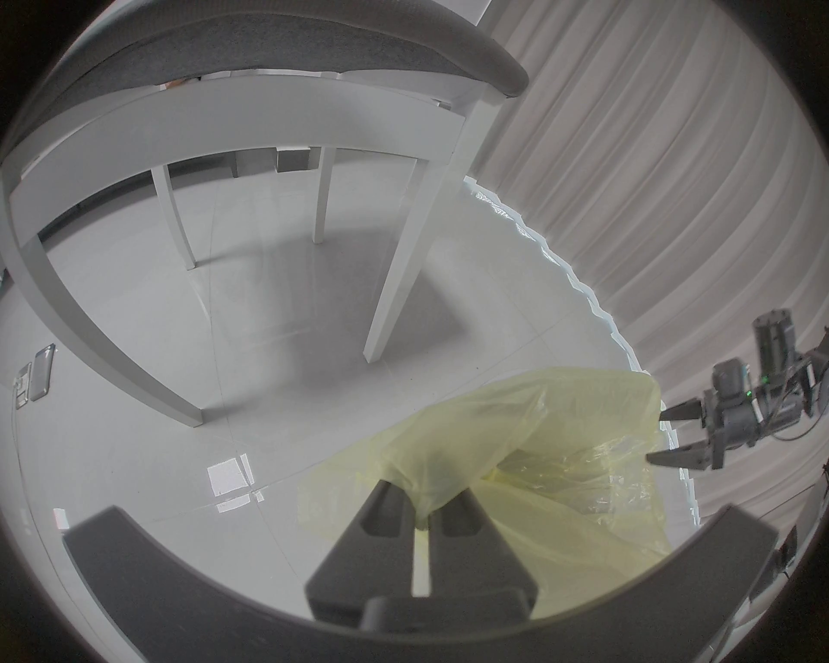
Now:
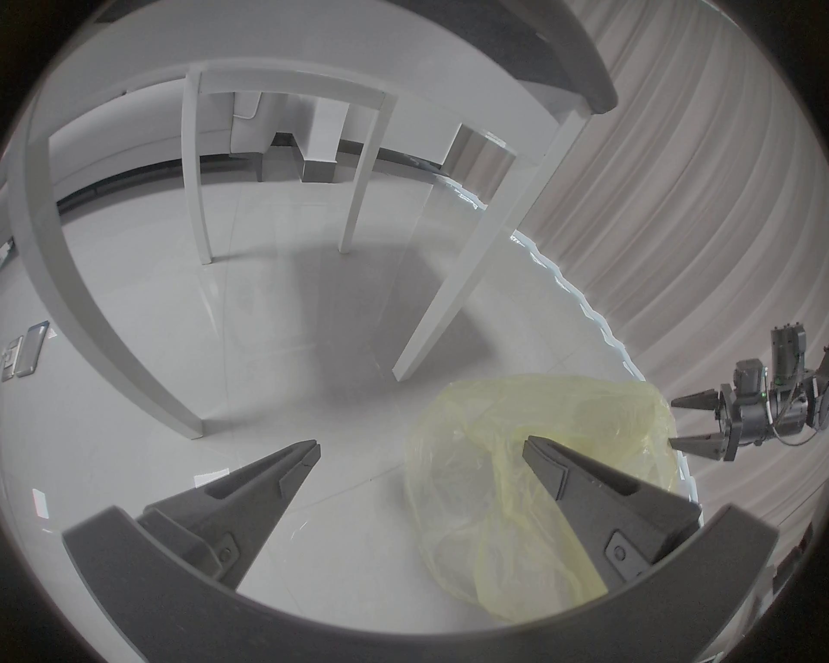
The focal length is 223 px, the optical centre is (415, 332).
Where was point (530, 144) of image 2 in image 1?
[433, 146]
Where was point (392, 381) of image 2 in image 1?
[364, 363]
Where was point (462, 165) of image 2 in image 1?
hidden
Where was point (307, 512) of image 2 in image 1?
[292, 480]
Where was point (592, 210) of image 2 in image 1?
[578, 180]
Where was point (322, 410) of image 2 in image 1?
[301, 393]
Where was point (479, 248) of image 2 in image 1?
[410, 245]
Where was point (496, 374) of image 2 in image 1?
[468, 350]
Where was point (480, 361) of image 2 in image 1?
[451, 339]
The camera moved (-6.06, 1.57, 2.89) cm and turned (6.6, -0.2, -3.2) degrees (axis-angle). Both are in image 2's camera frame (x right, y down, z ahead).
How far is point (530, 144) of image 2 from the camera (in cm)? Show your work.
Same point in image 1: (433, 146)
Lens distortion: too large to triangulate
Depth ≈ 11.6 cm
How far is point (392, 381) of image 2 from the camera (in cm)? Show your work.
Same point in image 1: (364, 363)
Lens distortion: small
With the camera's turn undone = (364, 363) rotated by (-6.6, 0.2, 3.2) degrees = (361, 387)
Parallax in x = 361 - 392 = -31 px
Pixels from centre = 361 - 415 = -54 px
Depth = (focal length × move right - pixels from centre × move ahead) / parallax = (223 × (-6.06) - (-54) × 2.89) / (-31) = (-1351.38 - (-156.06)) / (-31) = -1195.32 / (-31) = 38.6 cm
